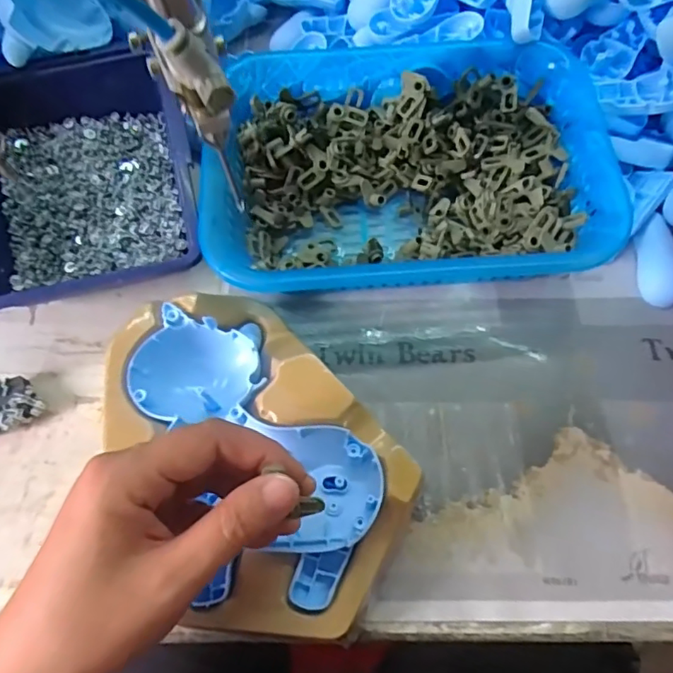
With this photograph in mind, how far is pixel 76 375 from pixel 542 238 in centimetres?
31.0

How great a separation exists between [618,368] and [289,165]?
256 mm

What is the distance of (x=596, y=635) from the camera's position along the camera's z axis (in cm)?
29.7

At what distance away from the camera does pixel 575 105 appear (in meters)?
0.380

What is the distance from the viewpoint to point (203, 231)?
1.080ft

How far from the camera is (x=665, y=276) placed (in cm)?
37.4

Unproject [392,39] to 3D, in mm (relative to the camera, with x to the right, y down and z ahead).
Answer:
(42, -220, 414)

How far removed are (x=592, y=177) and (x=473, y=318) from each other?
120 mm

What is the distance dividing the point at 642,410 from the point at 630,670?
22.9cm

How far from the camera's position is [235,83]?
40.6 centimetres

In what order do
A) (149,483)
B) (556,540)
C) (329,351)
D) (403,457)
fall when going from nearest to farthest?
1. (149,483)
2. (403,457)
3. (556,540)
4. (329,351)

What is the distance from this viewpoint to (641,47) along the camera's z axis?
15.52 inches

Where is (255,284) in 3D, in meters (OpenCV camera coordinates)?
(-0.048, -0.031, 0.334)

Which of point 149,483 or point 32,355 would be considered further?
point 32,355

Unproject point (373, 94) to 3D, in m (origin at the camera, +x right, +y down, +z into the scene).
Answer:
(0.027, -0.178, 0.411)

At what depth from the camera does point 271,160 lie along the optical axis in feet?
1.265

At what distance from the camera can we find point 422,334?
369 millimetres

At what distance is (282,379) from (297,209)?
0.475 ft

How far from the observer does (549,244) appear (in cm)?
35.0

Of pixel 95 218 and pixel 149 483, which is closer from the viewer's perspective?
pixel 149 483

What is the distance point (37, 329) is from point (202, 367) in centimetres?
13.2

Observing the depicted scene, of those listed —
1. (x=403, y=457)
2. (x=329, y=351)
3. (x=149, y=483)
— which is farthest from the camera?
(x=329, y=351)

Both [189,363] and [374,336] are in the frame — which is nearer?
[189,363]
